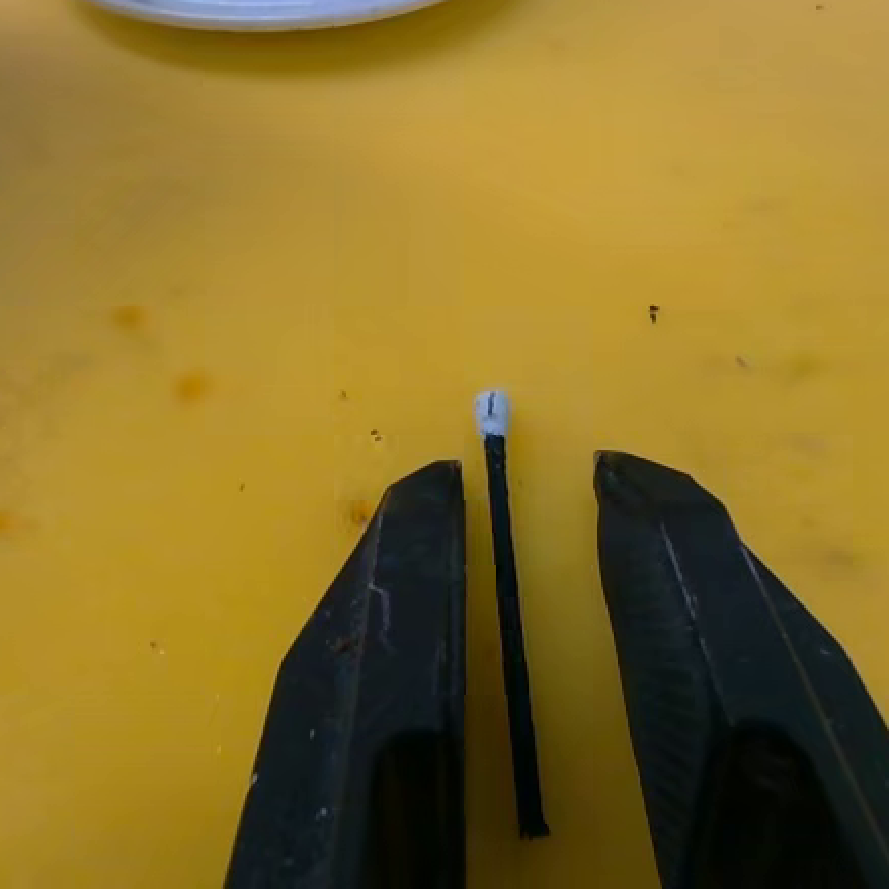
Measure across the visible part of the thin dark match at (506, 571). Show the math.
Real size ≈ 5.8 cm
Edge pixels: (490, 389), (531, 837)
Apparent size = √((531 − 490)² + (837 − 389)²) = 450 px
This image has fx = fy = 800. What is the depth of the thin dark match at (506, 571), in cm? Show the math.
Distance from the camera = focal length × real size / apparent size = 800 × 5.8 / 450 = 10.3 cm
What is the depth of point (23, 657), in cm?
9.3
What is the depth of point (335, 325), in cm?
12.6
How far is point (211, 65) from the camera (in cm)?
17.5
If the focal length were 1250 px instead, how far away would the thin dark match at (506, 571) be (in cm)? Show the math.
Distance from the camera = focal length × real size / apparent size = 1250 × 5.8 / 450 = 16.1 cm
